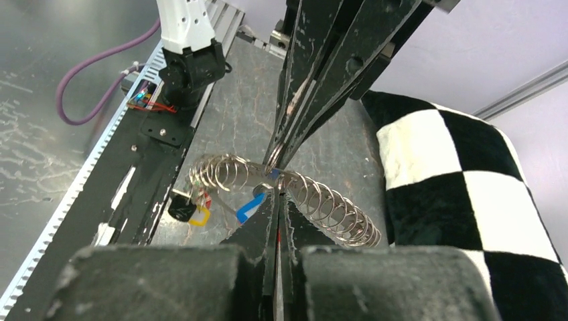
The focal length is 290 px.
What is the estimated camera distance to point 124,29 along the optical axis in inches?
21.74

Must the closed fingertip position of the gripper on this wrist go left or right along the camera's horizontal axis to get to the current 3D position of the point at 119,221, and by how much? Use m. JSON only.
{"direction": "left", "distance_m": 0.237}

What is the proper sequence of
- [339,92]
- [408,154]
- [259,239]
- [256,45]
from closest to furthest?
[259,239] → [339,92] → [408,154] → [256,45]

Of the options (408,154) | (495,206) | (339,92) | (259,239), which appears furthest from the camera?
(408,154)

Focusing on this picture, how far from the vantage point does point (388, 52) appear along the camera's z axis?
0.556 feet

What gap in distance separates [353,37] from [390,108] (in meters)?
0.55

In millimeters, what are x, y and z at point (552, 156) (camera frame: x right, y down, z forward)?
(607, -12, 646)

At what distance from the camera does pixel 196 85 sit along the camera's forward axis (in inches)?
17.32

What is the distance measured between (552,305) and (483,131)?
1.079 feet

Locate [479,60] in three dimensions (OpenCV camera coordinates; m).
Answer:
(0.478, -0.246, 0.698)

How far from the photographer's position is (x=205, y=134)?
0.54 m

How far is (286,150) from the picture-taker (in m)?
0.17

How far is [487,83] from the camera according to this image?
2.459ft

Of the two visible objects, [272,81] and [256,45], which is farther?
[256,45]

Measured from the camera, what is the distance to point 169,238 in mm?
441

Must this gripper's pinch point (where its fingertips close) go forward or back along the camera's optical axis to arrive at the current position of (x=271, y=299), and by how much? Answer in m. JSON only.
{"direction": "back", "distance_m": 0.092}

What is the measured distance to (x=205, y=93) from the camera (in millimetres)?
566

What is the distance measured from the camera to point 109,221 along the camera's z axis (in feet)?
1.36

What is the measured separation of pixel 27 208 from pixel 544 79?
105.5cm

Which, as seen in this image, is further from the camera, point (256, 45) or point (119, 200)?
point (256, 45)

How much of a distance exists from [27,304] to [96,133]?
0.798ft

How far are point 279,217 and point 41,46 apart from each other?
1.907ft

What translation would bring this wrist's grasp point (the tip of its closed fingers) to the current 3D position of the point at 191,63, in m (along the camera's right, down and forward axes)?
(-0.130, -0.158, 0.266)

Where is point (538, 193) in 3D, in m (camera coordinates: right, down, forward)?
(0.577, 0.072, 0.646)

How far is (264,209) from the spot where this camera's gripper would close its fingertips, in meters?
0.04

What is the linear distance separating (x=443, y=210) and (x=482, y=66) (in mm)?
428

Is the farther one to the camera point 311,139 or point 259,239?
point 311,139
